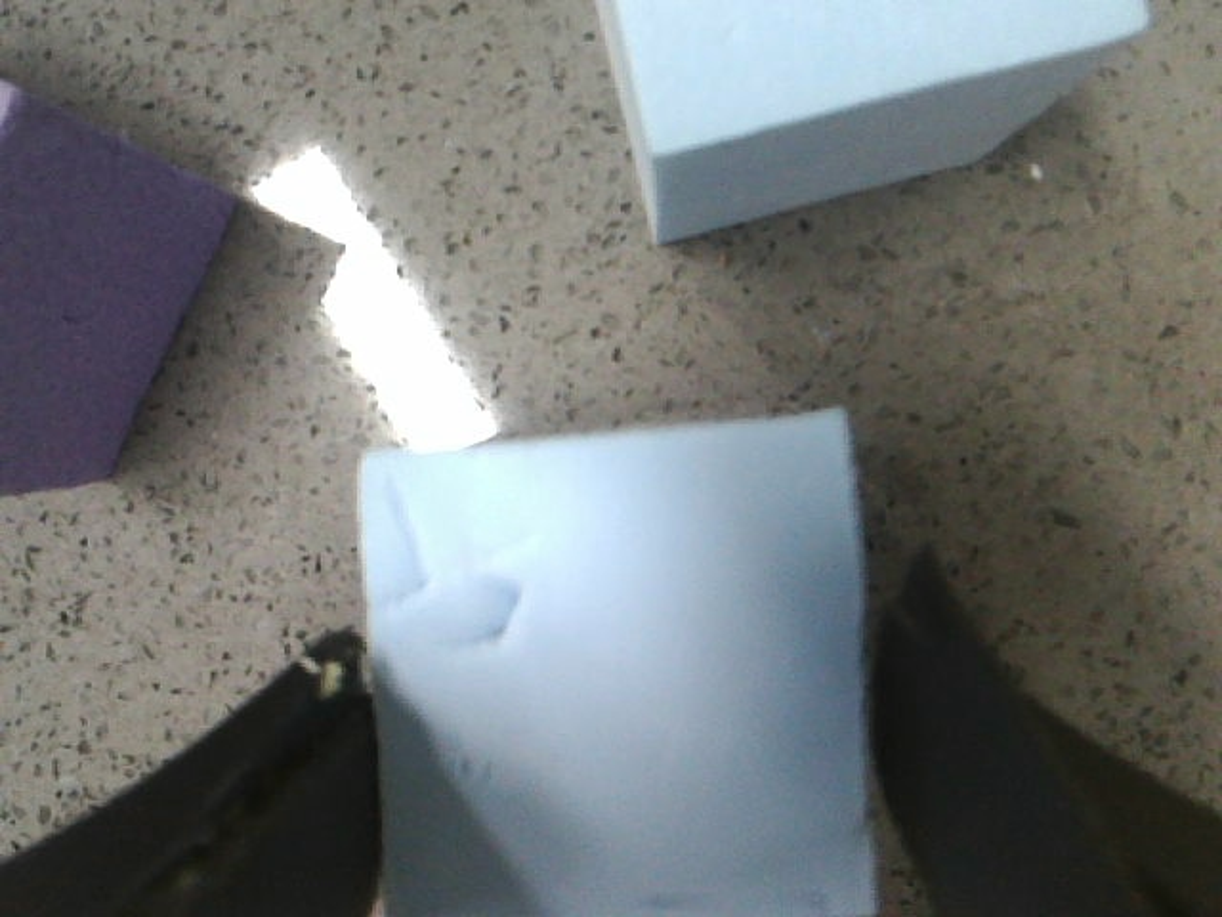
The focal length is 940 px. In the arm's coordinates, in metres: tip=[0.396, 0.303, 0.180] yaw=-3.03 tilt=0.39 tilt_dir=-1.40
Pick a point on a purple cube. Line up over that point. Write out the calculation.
Purple cube: at (111, 234)
Where the gripper would land: (629, 694)
Error right in the picture ≈ -0.078 m
Error up in the picture ≈ 0.066 m
Picture right, in the arm's axes = (cos(yaw), sin(yaw)) = (cos(-3.03), sin(-3.03)) = (-0.994, -0.111)
Picture up, in the arm's axes = (-sin(yaw), cos(yaw)) = (0.111, -0.994)
Move = error right × picture right + error up × picture up = -0.078 × (-0.994, -0.111) + 0.066 × (0.111, -0.994) = (0.085, -0.057) m
Goal = tip + move = (0.396, 0.303) + (0.085, -0.057) = (0.481, 0.246) m
Length of the move = √(0.085² + (-0.057)²) = 0.102 m
Lined up before moving (within 0.02 m)? 0.102 ≥ 0.02, so no
